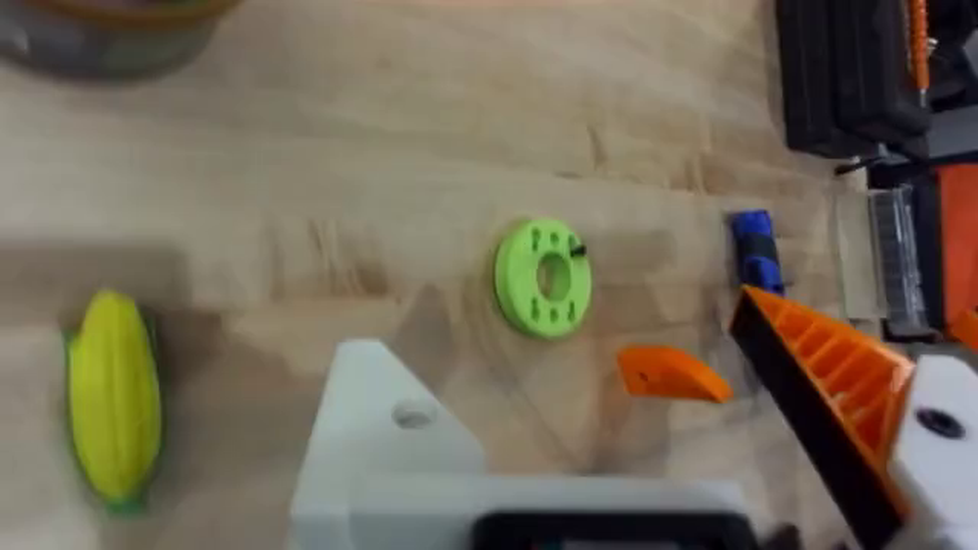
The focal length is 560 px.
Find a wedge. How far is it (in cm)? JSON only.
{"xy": [673, 375], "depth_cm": 45.6}
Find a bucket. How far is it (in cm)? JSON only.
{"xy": [92, 31], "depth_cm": 20.2}
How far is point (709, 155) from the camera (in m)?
0.619
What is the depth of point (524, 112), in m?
0.442
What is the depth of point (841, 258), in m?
0.840
